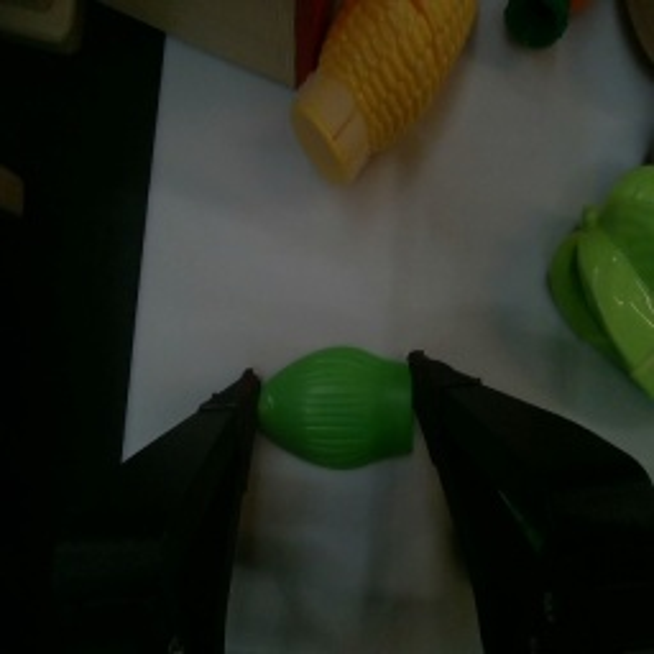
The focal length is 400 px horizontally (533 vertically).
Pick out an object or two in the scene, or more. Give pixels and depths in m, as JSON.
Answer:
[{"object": "green corn husk", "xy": [341, 410], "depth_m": 0.132}]

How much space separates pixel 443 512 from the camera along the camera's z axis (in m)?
0.14
